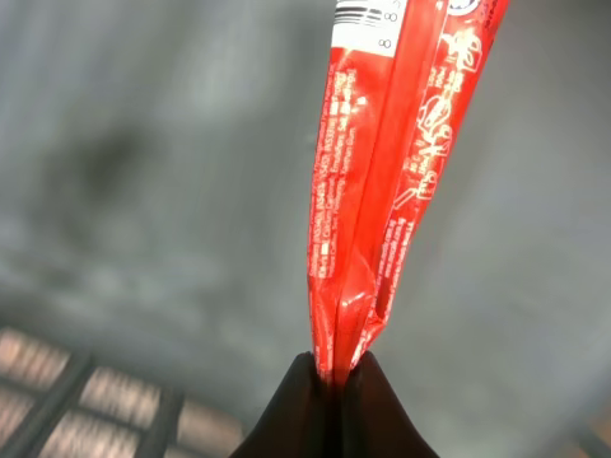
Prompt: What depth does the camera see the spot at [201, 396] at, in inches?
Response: Maybe 6.6 in.

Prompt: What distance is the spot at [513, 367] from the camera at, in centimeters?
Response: I'd say 17.9 cm.

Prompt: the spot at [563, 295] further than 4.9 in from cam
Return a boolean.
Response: True

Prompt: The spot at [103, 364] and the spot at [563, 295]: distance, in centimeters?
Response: Around 18.9 cm, point to point.

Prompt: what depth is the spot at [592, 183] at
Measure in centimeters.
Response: That's 15.5 cm.

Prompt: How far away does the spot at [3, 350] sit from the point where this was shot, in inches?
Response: It's about 5.8 in away.

